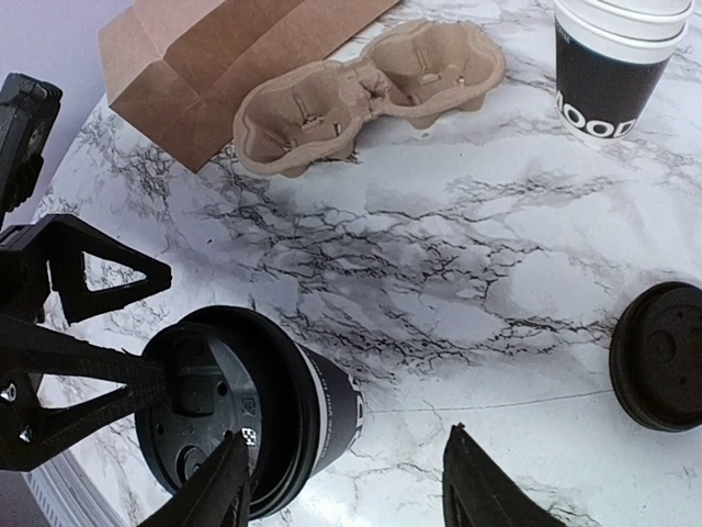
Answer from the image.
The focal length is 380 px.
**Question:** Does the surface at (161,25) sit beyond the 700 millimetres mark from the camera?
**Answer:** no

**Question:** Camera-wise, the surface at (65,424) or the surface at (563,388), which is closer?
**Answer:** the surface at (65,424)

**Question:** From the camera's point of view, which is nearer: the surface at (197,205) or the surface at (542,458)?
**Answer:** the surface at (542,458)

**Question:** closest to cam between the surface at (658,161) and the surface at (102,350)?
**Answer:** the surface at (102,350)

